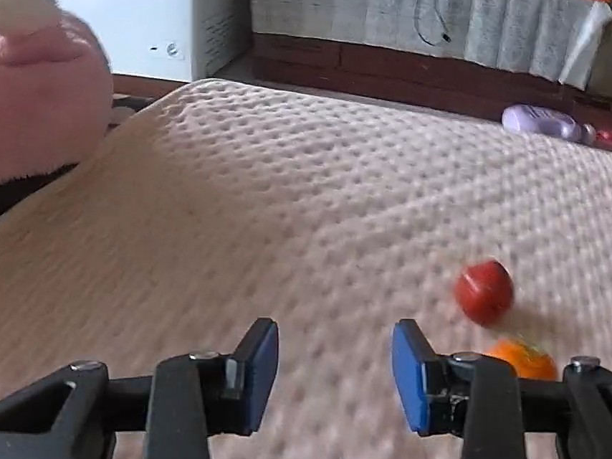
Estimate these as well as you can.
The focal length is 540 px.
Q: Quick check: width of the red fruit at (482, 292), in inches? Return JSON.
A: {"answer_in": 1.3}
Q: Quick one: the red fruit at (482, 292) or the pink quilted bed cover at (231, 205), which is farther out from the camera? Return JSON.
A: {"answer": "pink quilted bed cover"}
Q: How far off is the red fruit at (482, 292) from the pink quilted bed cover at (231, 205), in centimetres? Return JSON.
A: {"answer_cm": 18.4}
